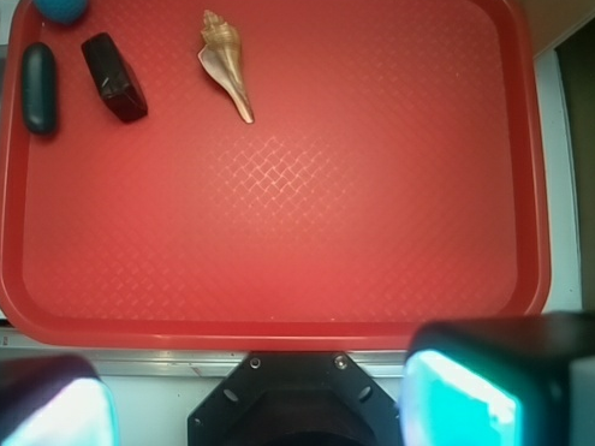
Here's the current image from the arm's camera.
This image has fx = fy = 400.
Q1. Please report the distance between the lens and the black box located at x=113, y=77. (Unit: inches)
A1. 10.0 inches.

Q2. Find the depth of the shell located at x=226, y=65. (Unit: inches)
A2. 11.2 inches.

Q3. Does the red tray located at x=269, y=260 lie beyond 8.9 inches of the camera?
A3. Yes.

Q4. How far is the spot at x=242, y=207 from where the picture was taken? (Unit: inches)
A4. 11.5 inches.

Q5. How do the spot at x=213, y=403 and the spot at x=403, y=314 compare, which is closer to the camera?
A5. The spot at x=213, y=403.

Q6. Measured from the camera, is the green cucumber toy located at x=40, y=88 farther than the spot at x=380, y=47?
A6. No.

